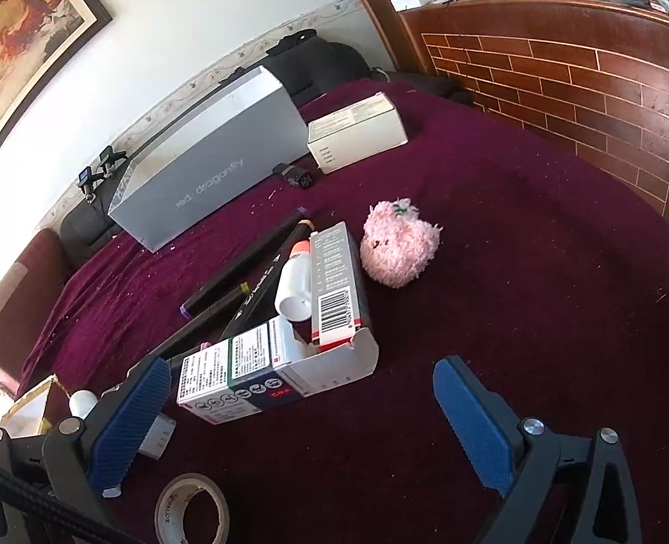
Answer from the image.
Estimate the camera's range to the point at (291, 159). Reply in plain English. I'd say 384 millimetres.
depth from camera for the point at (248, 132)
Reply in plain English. Somewhere near 337 millimetres.
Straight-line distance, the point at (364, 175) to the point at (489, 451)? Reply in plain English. I'd say 271 millimetres.
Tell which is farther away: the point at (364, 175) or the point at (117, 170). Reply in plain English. The point at (117, 170) sits farther back.
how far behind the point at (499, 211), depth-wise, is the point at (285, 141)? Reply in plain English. My estimate is 168 millimetres.
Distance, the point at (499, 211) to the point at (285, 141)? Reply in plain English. They're about 269 millimetres apart.
